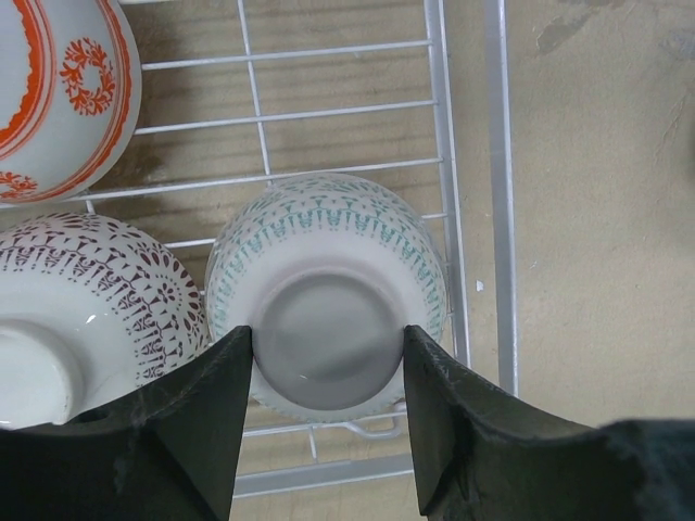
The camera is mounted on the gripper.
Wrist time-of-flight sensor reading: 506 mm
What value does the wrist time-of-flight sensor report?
The wrist time-of-flight sensor reports 506 mm.

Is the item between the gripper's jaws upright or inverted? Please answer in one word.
Inverted

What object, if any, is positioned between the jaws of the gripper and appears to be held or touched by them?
A white bowl with a green pattern

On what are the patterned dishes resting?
The patterned dishes are resting on a white wire rack.

What depth does the camera see the point at (204, 149) at? Give it in centimetres. No need to be exact. Leave out the unit.
24

If I'm looking through this camera, how far away is the upside-down pale green bowl at (326, 250)? Give it in centimetres. No need to be exact. Leave out the unit.
15

